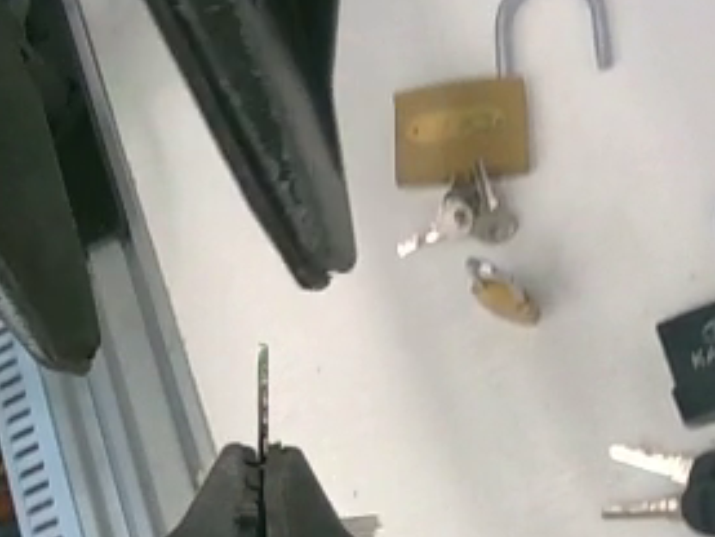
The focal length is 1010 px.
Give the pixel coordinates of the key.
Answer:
[264, 393]

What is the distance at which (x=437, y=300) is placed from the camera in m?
0.52

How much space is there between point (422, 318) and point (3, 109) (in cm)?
37.6

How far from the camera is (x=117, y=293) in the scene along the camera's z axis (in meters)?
0.57

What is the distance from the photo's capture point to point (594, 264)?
49.8 centimetres

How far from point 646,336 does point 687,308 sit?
0.02m

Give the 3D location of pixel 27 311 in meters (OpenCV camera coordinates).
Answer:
(-0.046, 0.006, 0.137)

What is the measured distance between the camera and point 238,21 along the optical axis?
121 millimetres

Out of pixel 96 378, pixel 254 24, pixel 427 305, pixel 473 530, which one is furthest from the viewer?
pixel 96 378

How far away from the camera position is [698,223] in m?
0.49

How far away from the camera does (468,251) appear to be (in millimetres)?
519

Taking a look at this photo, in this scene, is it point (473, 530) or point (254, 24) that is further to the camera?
point (473, 530)

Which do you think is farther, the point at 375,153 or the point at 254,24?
the point at 375,153

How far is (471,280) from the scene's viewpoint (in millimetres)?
510

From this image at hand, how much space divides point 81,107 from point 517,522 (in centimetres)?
35.3

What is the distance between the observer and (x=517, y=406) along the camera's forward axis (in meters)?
0.49

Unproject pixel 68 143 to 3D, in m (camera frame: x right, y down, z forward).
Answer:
(-0.176, -0.075, 0.603)

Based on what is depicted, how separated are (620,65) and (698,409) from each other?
18.1 cm
